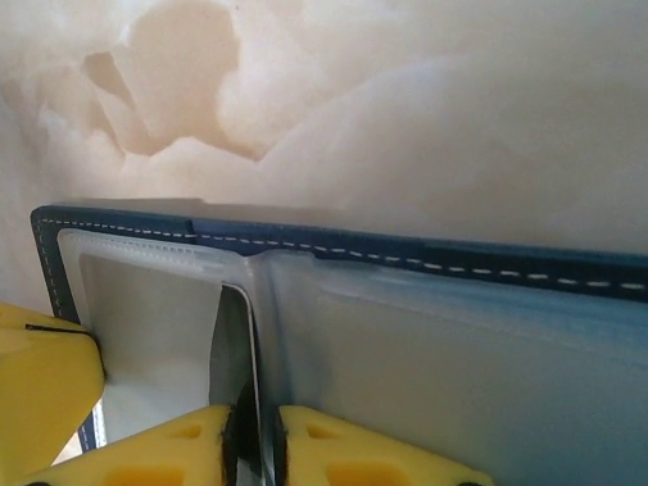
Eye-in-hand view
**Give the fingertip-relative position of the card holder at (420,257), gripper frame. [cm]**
2.3 cm right, 3.9 cm up, 0.5 cm back

